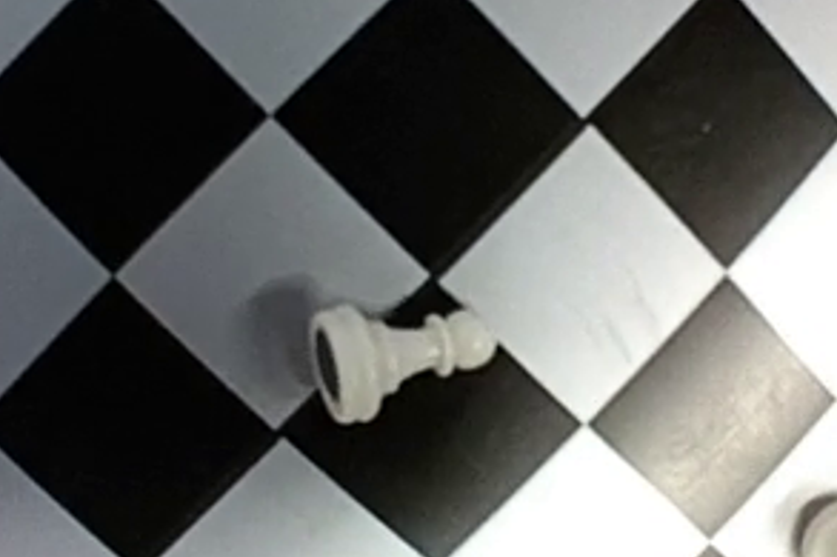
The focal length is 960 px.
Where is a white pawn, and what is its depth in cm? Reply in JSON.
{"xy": [367, 358], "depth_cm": 12.5}
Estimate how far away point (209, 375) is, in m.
0.13
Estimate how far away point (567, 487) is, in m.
0.14
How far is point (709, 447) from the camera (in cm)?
14.3
